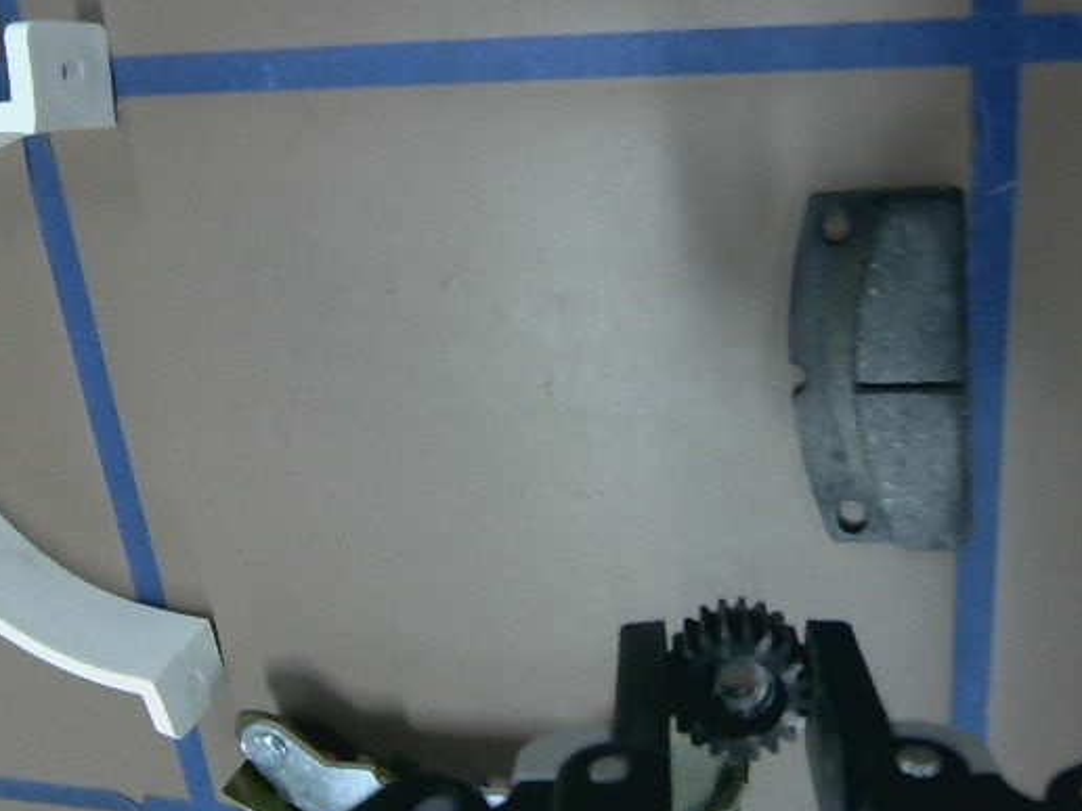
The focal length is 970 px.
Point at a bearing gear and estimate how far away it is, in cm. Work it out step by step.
Pixel: (741, 686)
Endpoints: (674, 680), (806, 680)
Span in the image = 806 - 674 = 132 px
Actual span ~ 1.9 cm
Depth = focal length * actual span / span in the image = 970 * 1.9 / 132 = 14.0 cm
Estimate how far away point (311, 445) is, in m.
0.268
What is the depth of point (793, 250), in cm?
22.9
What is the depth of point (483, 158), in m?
0.234
